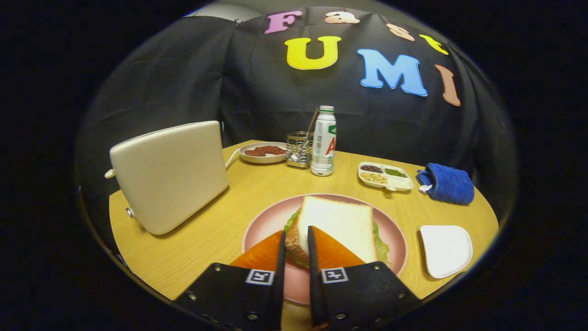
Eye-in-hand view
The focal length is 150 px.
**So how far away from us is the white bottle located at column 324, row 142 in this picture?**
About 358 millimeters from the camera.

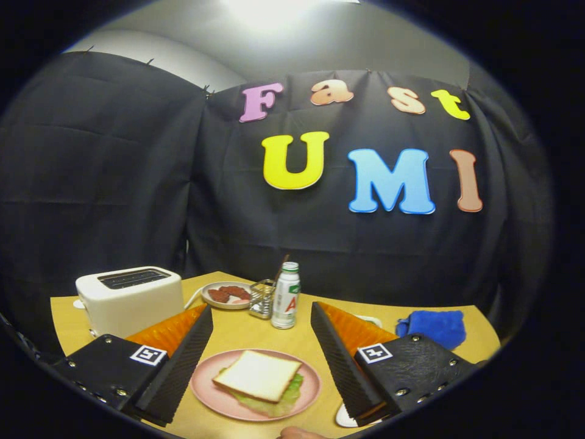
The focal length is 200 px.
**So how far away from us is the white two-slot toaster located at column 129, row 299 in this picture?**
About 206 millimeters from the camera.

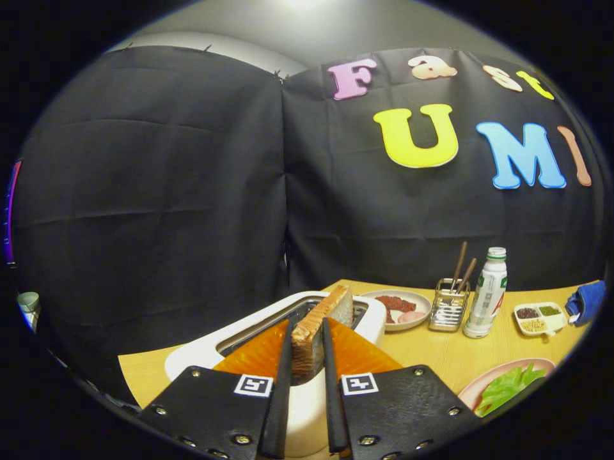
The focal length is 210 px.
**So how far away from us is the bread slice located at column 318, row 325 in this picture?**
About 126 millimeters from the camera.

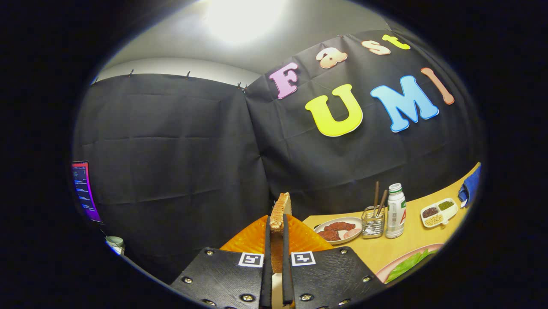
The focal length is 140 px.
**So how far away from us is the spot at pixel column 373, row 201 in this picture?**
About 518 millimeters from the camera.

